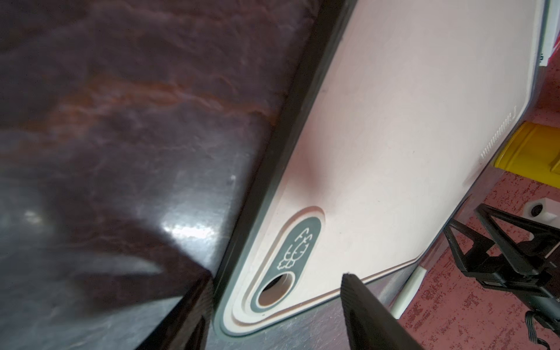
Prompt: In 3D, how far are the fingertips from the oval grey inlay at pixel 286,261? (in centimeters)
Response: 2 cm in a straight line.

